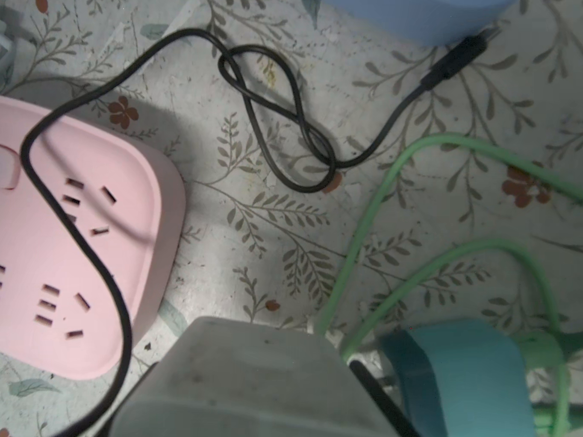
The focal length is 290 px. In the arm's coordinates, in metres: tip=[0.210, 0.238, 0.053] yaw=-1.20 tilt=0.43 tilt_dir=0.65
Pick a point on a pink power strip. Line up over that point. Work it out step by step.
Pink power strip: at (17, 289)
Where the gripper would land: (267, 319)
Error right in the picture ≈ -0.100 m
Error up in the picture ≈ 0.019 m
Picture right, in the arm's axes = (cos(yaw), sin(yaw)) = (cos(-1.20), sin(-1.20)) = (0.362, -0.932)
Picture up, in the arm's axes = (-sin(yaw), cos(yaw)) = (0.932, 0.362)
Move = error right × picture right + error up × picture up = -0.100 × (0.362, -0.932) + 0.019 × (0.932, 0.362) = (-0.018, 0.100) m
New position = tip + move = (0.210, 0.238) + (-0.018, 0.100) = (0.192, 0.338) m
Length of the move = √((-0.018)² + 0.100²) = 0.102 m
Lined up before the move (within 0.02 m)? 0.102 ≥ 0.02, so no
